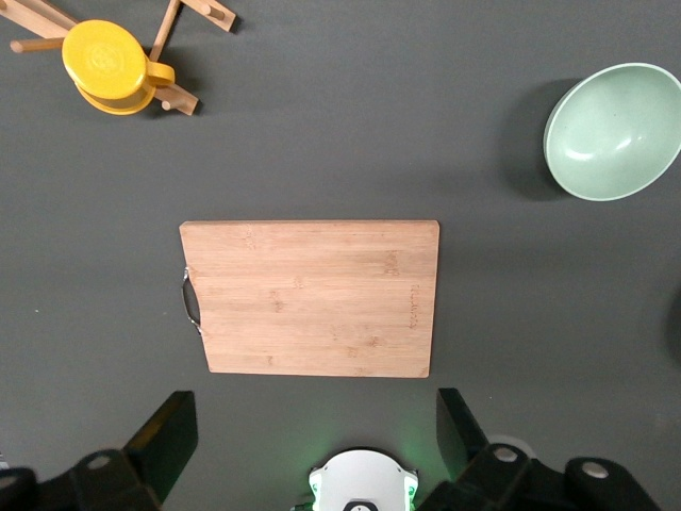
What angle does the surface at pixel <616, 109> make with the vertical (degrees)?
73 deg.
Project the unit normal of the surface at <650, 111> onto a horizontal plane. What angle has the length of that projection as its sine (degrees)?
47 deg.
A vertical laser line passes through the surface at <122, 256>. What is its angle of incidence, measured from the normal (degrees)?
0 deg.
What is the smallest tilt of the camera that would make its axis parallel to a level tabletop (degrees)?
66 deg.
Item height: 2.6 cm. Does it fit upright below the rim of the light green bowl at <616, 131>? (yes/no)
Yes.
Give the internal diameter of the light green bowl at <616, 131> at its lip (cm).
12.8 cm.
